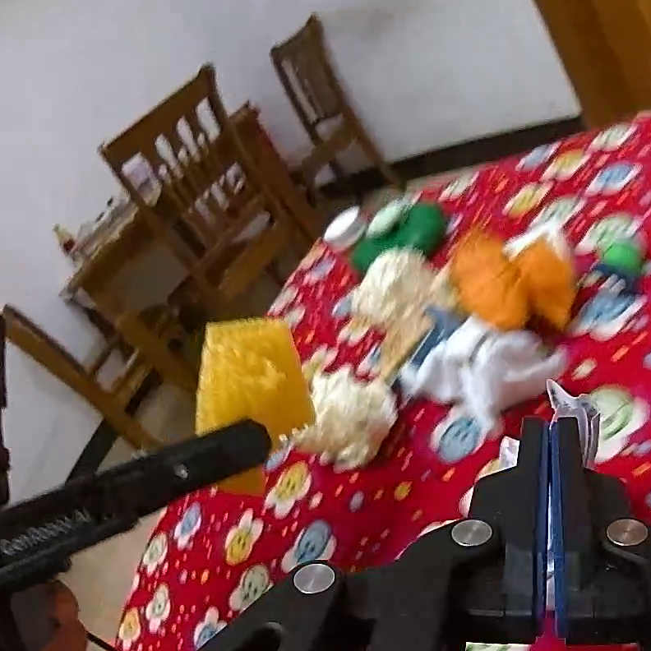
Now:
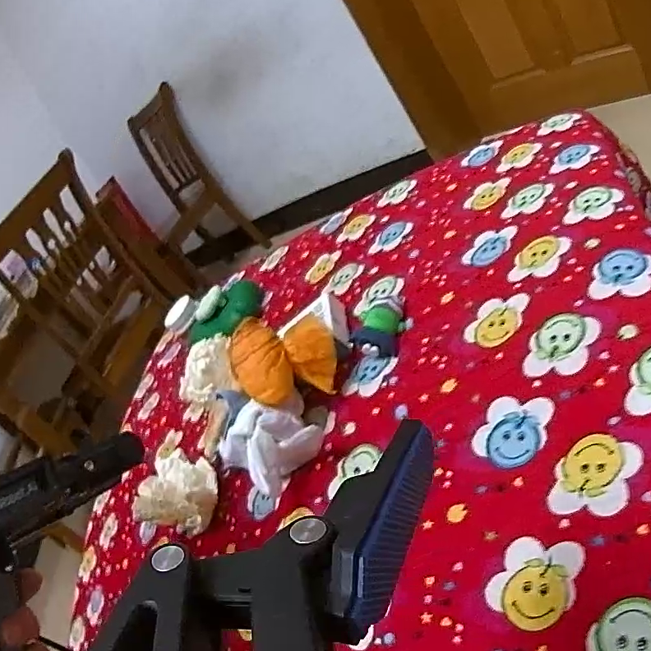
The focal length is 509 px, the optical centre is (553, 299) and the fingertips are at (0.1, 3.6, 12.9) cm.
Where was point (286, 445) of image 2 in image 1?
[517, 377]
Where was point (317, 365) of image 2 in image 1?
[555, 293]
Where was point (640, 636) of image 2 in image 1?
out of view
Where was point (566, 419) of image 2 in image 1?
out of view
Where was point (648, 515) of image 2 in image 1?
out of view
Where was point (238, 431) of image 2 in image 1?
[453, 353]
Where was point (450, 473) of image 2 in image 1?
out of view
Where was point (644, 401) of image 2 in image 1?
out of view
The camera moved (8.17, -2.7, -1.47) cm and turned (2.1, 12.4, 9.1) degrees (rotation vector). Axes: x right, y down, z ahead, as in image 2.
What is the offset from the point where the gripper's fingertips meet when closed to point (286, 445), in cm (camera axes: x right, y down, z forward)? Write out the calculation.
Same point in image 1: (517, 377)
Lens distortion: too large to triangulate
Depth ≈ 22.8 cm
Right of the camera ≈ -13.7 cm
Down from the camera ≈ 7.5 cm
From the fingertips = (right, down, depth) - fingertips = (-13.7, 7.5, 22.8) - (0.1, 3.6, 12.9) = (-13.8, 3.9, 9.9) cm
If I closed now, would that point be between the fingertips? no
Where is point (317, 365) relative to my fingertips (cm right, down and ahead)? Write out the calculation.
Same point in image 1: (555, 293)
Lens distortion: too large to triangulate
Depth ≈ 26.9 cm
Right of the camera ≈ -13.6 cm
Down from the camera ≈ 3.8 cm
From the fingertips = (right, down, depth) - fingertips = (-13.6, 3.8, 26.9) - (0.1, 3.6, 12.9) = (-13.7, 0.2, 14.0) cm
If I closed now, would that point be between the fingertips? no
